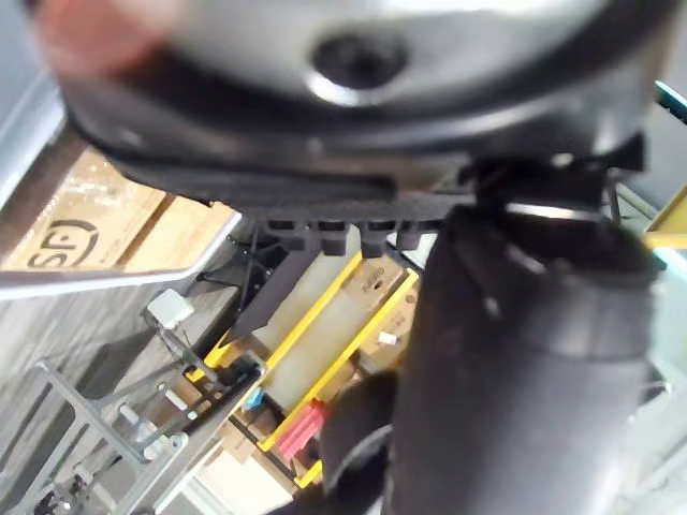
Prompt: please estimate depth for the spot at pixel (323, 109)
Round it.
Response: I'd estimate 5 cm.

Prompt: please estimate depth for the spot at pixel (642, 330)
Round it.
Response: I'd estimate 5 cm.

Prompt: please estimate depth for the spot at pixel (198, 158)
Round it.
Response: I'd estimate 5 cm.

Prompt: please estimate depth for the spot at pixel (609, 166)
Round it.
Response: I'd estimate 5 cm.

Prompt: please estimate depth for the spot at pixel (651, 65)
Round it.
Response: I'd estimate 4 cm.

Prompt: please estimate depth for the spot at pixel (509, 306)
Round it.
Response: I'd estimate 5 cm.

